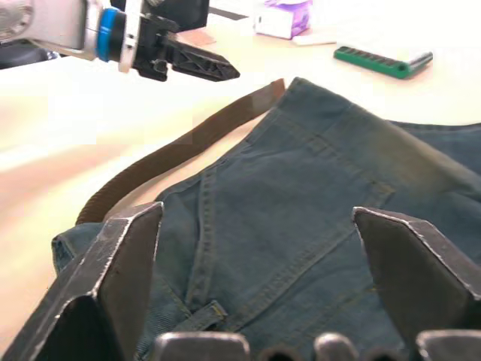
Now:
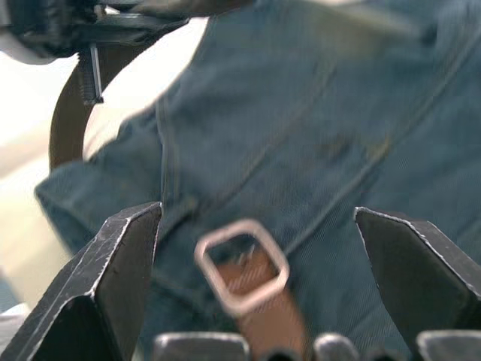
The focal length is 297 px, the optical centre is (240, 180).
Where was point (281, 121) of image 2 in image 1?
[331, 239]
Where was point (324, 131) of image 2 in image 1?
hidden
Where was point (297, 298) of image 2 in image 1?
out of view
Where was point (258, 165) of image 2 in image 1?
[301, 288]
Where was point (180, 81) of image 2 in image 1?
[231, 160]
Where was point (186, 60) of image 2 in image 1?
[240, 138]
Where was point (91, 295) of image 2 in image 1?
on the gripper
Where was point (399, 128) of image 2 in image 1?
hidden
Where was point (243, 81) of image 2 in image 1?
[296, 180]
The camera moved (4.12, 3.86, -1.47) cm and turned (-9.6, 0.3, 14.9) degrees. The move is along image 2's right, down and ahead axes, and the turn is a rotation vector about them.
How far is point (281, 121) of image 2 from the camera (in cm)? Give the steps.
Match in image 1: (331, 239)
Lens distortion: small
With the camera's turn undone = (331, 239) rotated by (9.6, -0.3, -14.9) degrees = (334, 164)
Parallax in x = 334 − 281 = 53 px
Pixels from centre = 334 − 240 = 94 px
Depth = (focal length × move right − pixels from centre × move ahead) / parallax = (297 × 4.12 − 94 × (-1.47)) / 53 = (1223.64 − (-138.18)) / 53 = 1361.82 / 53 = 25.7 cm
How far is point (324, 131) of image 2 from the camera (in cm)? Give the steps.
Match in image 1: hidden, so can't triangulate
Estimated depth ≈ 23.8 cm
